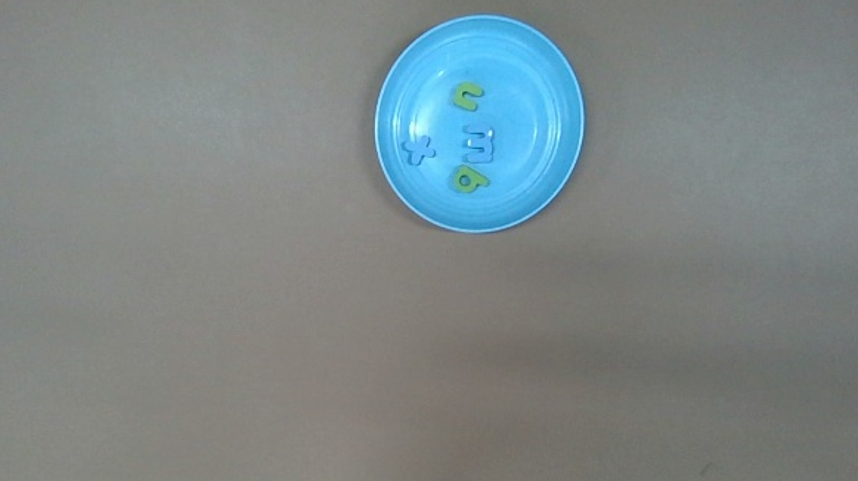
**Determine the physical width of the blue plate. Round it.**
approximately 20 cm

